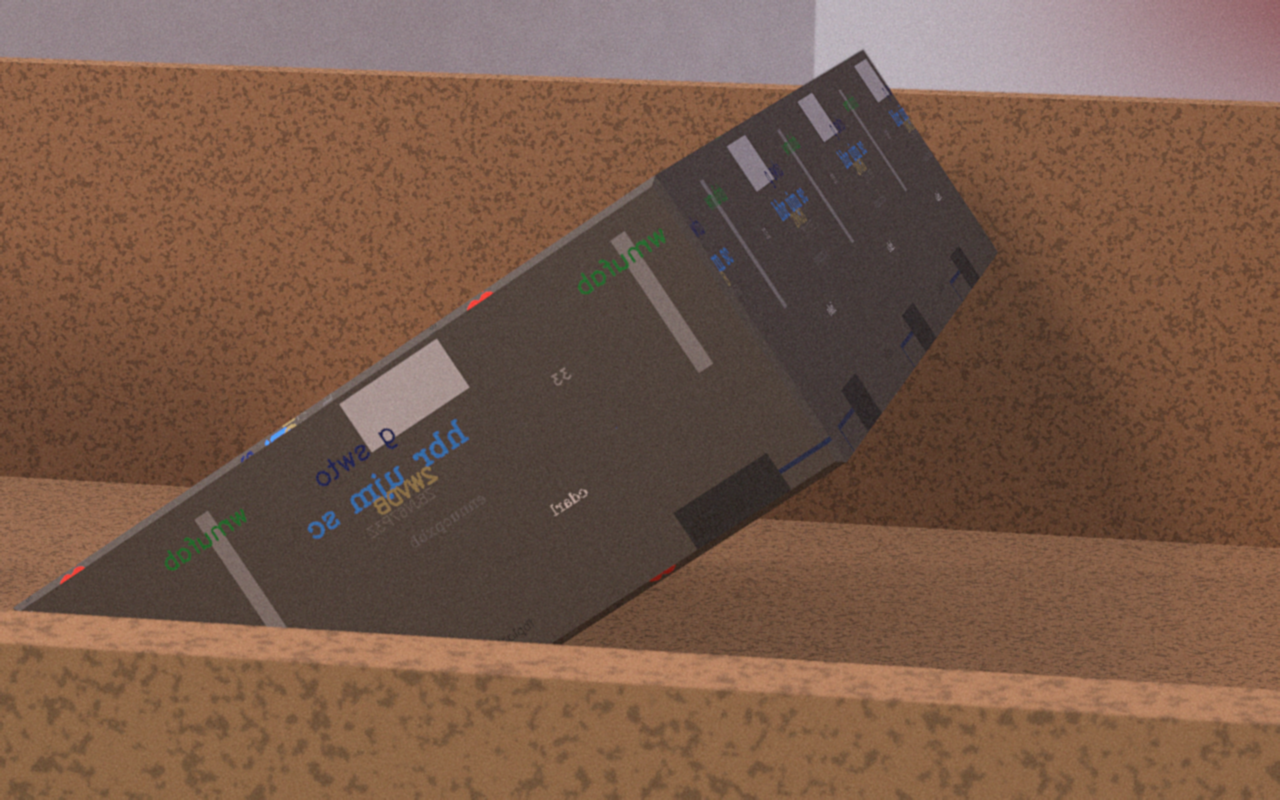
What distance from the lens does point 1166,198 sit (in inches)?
24.03

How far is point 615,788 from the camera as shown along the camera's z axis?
23.2cm

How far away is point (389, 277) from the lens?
0.637 metres

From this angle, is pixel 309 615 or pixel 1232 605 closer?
pixel 309 615

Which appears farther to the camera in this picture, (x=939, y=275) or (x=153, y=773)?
(x=939, y=275)

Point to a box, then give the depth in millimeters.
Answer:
[587, 400], 411 millimeters

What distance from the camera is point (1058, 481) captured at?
2.039ft

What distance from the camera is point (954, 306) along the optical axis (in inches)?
20.35

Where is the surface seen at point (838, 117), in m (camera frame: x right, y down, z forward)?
(0.027, -0.039, 0.522)

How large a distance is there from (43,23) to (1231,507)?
12.764ft

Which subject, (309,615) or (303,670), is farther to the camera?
(309,615)

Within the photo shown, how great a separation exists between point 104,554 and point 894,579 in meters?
0.192

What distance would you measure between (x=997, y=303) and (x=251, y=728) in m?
0.393

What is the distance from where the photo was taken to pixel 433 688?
0.233m

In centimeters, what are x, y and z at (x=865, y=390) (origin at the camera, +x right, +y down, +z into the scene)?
(2.6, -0.1, 43.6)

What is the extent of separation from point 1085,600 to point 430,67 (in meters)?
4.414

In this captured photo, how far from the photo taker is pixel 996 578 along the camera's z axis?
1.937 feet

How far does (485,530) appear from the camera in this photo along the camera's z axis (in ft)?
1.363
